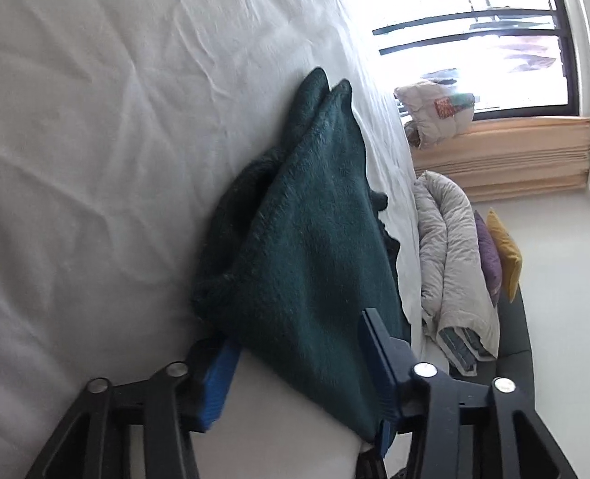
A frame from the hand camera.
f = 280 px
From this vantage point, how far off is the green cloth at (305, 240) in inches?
~6in
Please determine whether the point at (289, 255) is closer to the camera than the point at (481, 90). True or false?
true
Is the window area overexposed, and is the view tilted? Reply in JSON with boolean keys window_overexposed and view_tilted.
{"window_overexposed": true, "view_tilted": true}
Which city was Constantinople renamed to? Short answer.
Istanbul
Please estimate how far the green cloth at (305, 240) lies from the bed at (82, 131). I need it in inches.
~5in
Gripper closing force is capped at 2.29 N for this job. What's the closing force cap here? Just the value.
2.29 N
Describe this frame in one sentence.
Black gripper fingers reach toward a crumpled dark green cloth on a white sheet, with a folded quilt, cushions and a bright window off to the right.
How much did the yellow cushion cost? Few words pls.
Can't tell from a photo.
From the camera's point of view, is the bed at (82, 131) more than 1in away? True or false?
true
